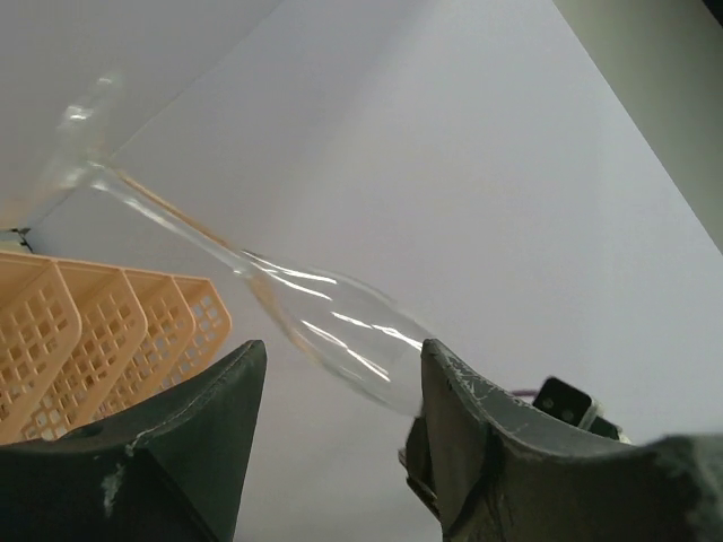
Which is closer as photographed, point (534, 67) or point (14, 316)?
point (14, 316)

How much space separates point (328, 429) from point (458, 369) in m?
0.658

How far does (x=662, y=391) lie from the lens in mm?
664

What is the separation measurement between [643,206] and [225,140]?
2.177 ft

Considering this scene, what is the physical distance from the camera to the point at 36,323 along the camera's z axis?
0.412 meters

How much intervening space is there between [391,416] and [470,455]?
648mm

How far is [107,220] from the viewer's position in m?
0.779

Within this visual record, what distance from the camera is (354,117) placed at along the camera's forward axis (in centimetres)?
69.3

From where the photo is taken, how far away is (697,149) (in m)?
1.718

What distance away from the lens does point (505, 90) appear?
0.656 metres

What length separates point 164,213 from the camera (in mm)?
755

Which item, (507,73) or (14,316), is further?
(507,73)

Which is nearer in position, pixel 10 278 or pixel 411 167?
pixel 10 278

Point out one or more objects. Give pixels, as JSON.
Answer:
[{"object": "bowl", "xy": [339, 328]}]

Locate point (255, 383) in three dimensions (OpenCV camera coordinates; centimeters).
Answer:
(-3.4, 3.3, 13.2)

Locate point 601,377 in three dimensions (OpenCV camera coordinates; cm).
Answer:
(36.3, 15.9, 67.4)

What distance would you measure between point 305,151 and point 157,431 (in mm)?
679

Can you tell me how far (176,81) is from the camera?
0.704 meters
